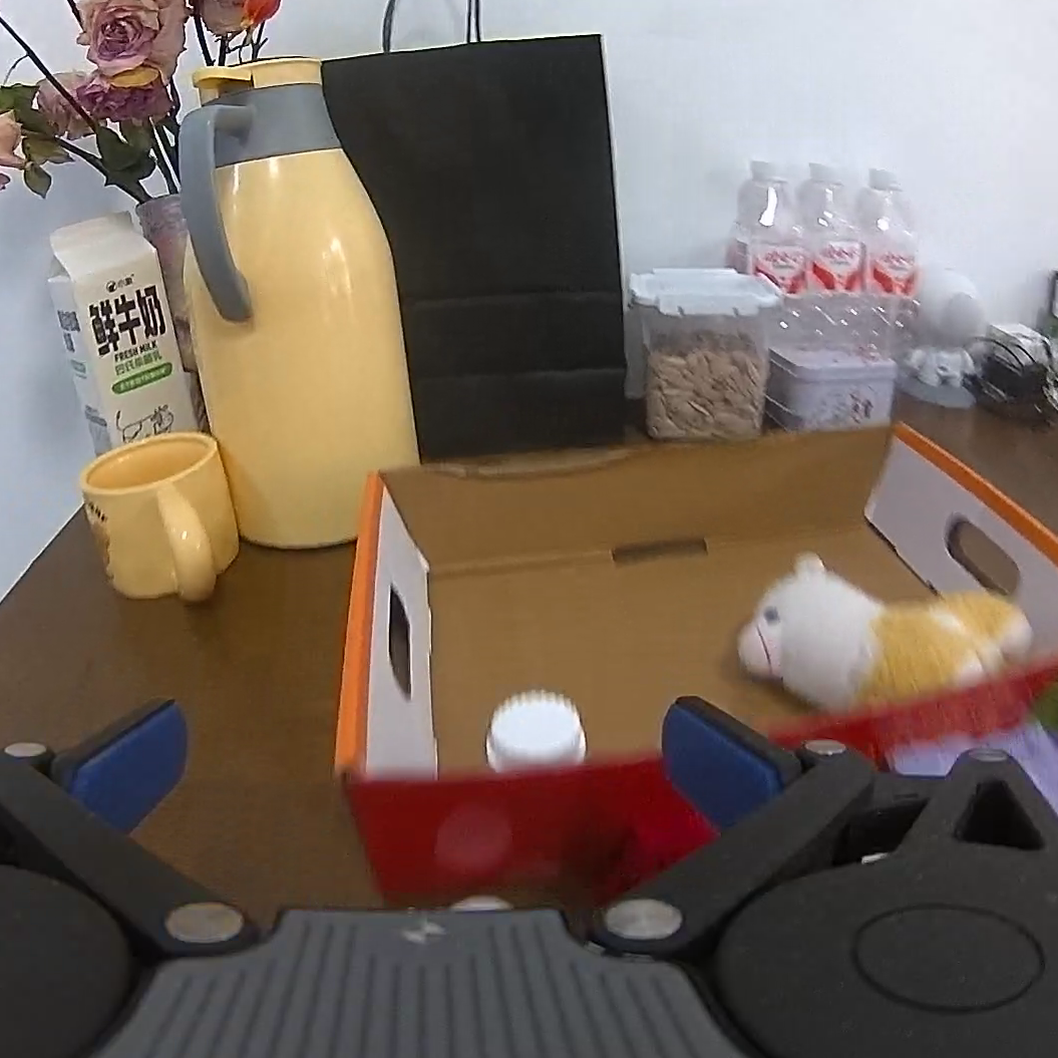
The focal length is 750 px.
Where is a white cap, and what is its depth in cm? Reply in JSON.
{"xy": [534, 729], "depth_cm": 29.0}
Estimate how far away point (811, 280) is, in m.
0.582
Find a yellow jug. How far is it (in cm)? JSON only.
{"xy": [289, 259], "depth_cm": 40.8}
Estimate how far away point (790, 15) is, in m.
0.511
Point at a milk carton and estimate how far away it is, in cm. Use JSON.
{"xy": [132, 385], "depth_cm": 52.3}
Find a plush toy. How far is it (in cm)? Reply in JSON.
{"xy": [840, 648], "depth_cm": 25.7}
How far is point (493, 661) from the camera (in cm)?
36.3
